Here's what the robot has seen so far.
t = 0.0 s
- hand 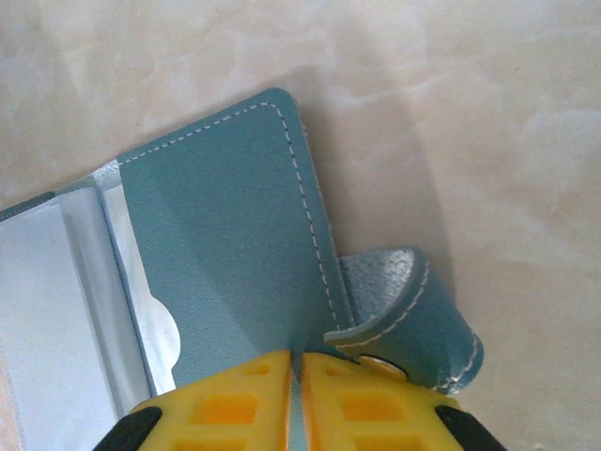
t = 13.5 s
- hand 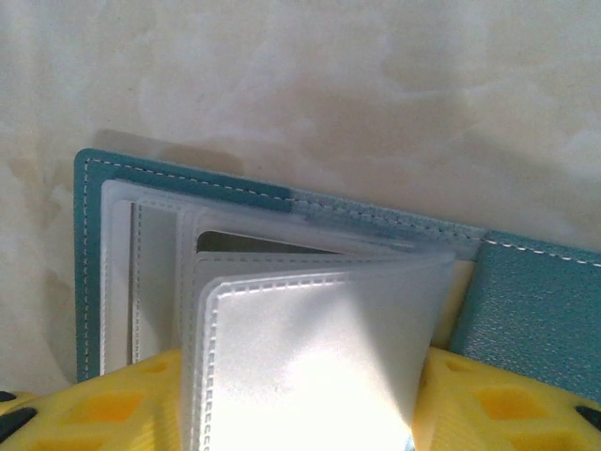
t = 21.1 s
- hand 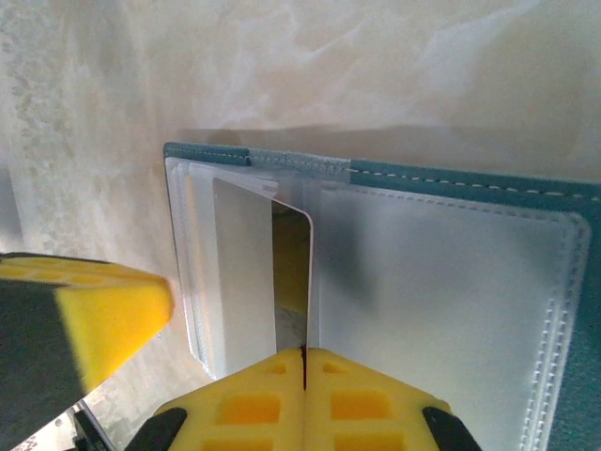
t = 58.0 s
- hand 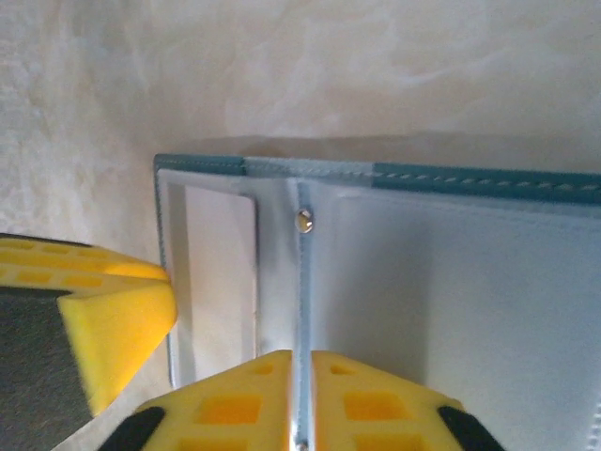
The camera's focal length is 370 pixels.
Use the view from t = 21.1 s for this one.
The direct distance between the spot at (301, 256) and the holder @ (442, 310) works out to 1.6in.
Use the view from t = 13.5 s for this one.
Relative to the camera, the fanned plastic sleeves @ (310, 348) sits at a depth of 2.8in.
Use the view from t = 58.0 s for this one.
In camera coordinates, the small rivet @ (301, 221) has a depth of 3.7in.
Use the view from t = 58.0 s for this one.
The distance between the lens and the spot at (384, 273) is 3.2in.
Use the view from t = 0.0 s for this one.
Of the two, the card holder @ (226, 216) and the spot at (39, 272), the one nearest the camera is the card holder @ (226, 216).
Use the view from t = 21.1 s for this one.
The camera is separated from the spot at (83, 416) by 17.1in.
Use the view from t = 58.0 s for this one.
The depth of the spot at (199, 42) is 5.1in.
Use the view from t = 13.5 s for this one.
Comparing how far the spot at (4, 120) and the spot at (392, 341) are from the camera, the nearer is the spot at (392, 341).
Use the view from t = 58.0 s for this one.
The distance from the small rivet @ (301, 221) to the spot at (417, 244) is 1.2in.
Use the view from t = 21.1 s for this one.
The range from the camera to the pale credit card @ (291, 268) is 4.4in.
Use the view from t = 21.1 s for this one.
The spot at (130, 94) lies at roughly 7.3in from the camera.
